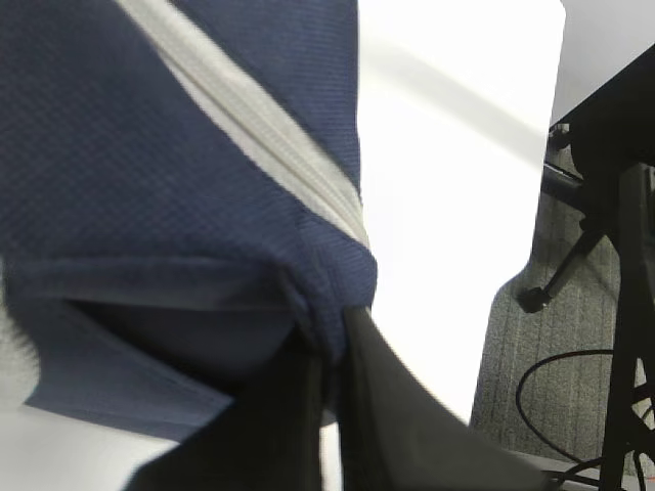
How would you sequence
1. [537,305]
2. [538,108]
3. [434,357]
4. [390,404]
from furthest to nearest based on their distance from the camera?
[537,305], [538,108], [434,357], [390,404]

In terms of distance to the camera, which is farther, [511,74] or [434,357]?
[511,74]

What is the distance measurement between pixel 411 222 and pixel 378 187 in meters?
0.035

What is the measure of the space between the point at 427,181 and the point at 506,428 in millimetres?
848

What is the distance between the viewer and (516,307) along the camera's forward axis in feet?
3.851

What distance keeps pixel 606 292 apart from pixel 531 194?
41.78 inches

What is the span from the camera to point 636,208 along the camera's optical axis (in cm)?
41.9

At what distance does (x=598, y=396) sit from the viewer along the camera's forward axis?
3.821 ft

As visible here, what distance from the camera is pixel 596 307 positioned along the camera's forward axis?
1266 mm

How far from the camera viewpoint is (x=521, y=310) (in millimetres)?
1179

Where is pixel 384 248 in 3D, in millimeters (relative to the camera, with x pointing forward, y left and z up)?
(343, -38, -13)

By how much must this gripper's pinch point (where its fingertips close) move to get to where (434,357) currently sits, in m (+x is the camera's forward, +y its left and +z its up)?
(0.203, -0.066, -0.050)

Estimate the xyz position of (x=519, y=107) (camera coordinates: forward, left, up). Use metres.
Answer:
(0.454, -0.172, 0.109)

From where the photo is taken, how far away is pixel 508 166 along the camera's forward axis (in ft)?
1.366

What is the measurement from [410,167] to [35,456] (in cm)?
28.8

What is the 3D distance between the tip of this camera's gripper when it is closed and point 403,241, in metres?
0.236

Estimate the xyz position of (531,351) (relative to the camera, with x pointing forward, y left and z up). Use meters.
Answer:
(1.141, -0.458, -0.275)

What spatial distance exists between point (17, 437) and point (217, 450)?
0.224 meters

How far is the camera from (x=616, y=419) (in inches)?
17.23

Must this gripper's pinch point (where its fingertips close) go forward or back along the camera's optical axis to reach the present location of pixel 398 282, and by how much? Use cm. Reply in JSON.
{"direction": "forward", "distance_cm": 21.5}

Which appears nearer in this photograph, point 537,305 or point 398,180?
point 398,180

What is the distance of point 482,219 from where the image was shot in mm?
382

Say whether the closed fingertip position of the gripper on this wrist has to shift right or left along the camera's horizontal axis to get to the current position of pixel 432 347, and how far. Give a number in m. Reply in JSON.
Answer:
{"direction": "right", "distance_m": 0.065}

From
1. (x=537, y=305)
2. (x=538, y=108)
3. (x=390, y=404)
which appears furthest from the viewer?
(x=537, y=305)

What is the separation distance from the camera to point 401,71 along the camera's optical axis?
1.372ft

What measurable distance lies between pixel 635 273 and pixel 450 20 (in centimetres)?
27.2
